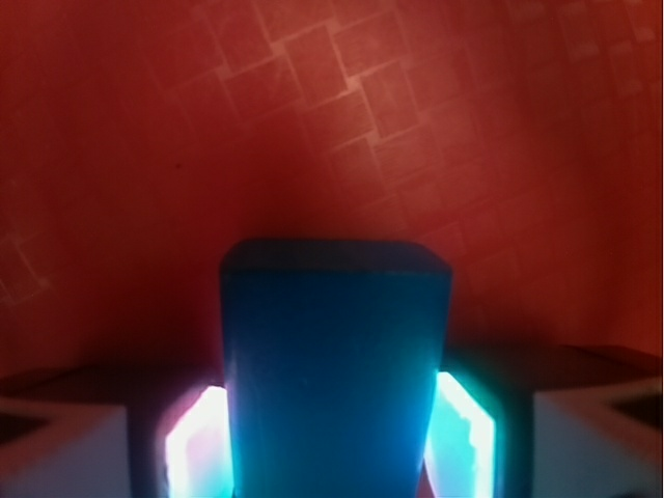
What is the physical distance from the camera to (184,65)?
5.2 cm

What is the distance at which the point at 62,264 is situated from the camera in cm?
5.9

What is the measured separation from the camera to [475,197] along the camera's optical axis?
0.200 feet

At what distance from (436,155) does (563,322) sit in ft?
0.151

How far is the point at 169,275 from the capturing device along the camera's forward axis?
0.201 feet

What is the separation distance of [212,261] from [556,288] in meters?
0.068

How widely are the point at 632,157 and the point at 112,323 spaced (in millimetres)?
105

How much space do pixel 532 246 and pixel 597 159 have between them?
2.0 centimetres

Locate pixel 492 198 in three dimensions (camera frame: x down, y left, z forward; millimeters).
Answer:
(-10, -32, 61)

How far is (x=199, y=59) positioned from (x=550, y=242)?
71 millimetres

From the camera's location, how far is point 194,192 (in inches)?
2.28

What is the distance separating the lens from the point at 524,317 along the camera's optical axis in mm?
68

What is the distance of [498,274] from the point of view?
0.215ft

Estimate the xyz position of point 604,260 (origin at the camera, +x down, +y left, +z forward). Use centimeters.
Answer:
(0.1, -6.0, 6.6)

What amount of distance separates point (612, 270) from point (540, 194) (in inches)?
1.02

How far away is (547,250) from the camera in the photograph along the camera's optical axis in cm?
6.5

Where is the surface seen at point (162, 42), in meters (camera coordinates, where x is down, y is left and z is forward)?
(-0.033, 0.024, 0.051)

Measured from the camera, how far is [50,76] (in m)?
0.051
